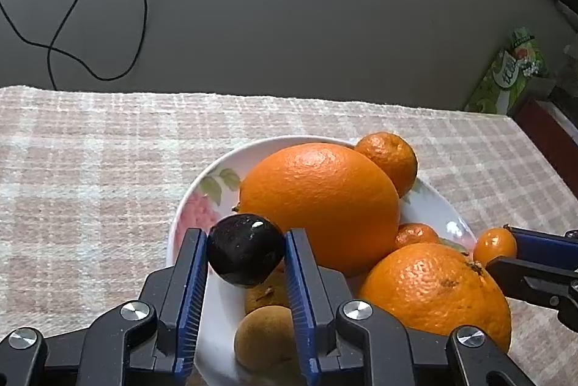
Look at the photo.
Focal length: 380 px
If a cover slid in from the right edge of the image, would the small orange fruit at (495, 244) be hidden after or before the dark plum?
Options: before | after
before
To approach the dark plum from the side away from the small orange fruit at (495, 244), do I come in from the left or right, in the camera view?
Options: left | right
left
